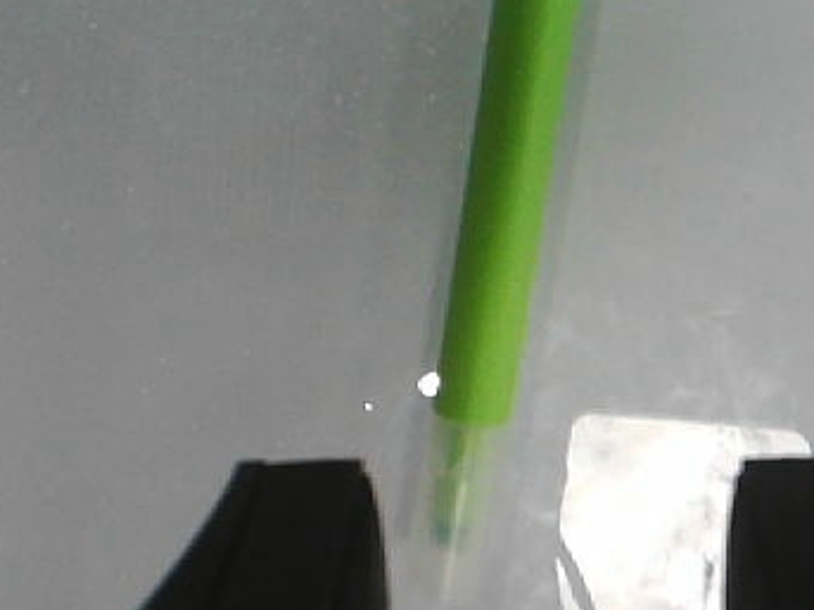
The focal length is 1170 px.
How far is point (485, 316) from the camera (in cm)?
22.3
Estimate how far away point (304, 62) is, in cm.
22.7
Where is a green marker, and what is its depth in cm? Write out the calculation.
Position in the image: (537, 3)
Opposite edges: (460, 238), (537, 249)
Size in the image = sqrt((537 - 460)**2 + (249 - 238)**2) = 78 px
Actual size ~ 1.5 cm
Distance from the camera = focal length * actual size / size in the image = 1170 * 1.5 / 78 = 22.5 cm
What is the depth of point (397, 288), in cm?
23.2
